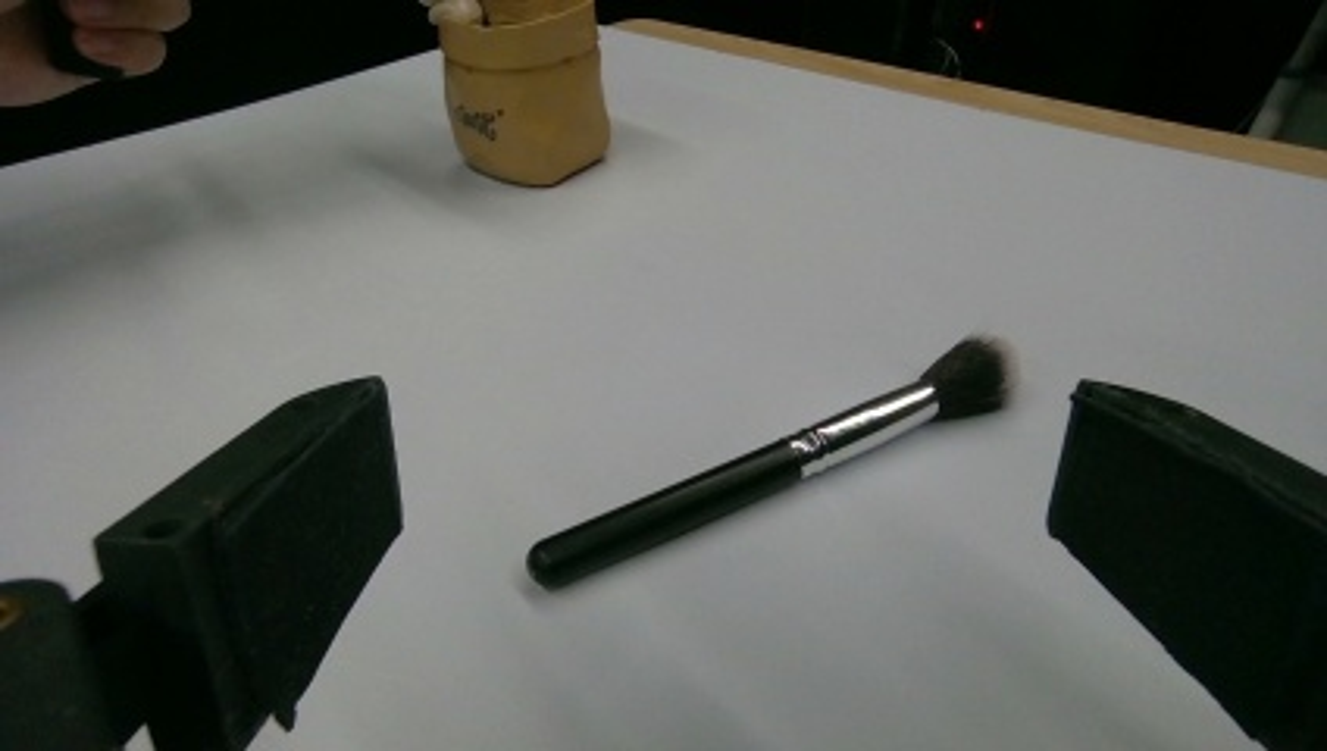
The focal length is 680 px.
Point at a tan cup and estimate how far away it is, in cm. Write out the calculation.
Location: (524, 92)
Opposite edges: (449, 107), (598, 90)
Apparent size = √((598 - 449)² + (107 - 90)²) = 150 px
True size ≈ 7.5 cm
Depth = focal length · true size / apparent size = 680 · 7.5 / 150 = 34.0 cm
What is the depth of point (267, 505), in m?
0.062
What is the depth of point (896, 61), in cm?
152.0
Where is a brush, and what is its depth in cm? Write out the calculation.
Location: (774, 461)
Opposite edges: (527, 560), (1005, 364)
Apparent size = √((1005 - 527)² + (560 - 364)²) = 517 px
True size ≈ 14.0 cm
Depth = focal length · true size / apparent size = 680 · 14.0 / 517 = 18.4 cm
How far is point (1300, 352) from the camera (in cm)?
21.5
